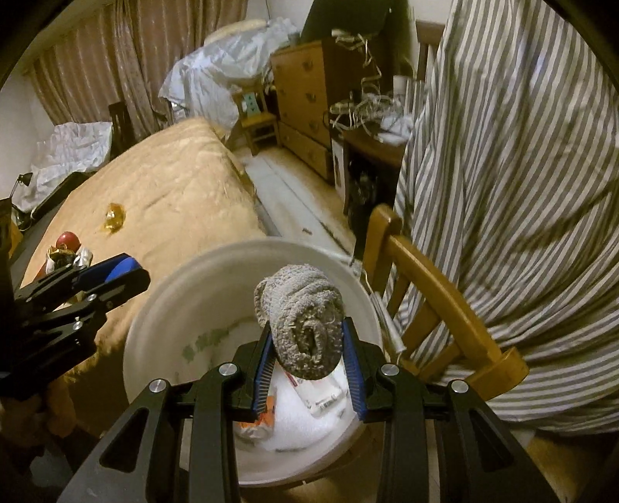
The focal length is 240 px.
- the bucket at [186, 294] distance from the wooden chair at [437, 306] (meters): 0.293
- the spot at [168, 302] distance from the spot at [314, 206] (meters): 1.092
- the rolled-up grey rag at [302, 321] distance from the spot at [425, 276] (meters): 0.188
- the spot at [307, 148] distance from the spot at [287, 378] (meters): 1.373
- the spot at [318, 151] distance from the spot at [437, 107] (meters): 0.909
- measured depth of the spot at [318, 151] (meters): 1.280
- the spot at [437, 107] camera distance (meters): 0.435
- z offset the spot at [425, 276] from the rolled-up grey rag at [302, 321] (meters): 0.134
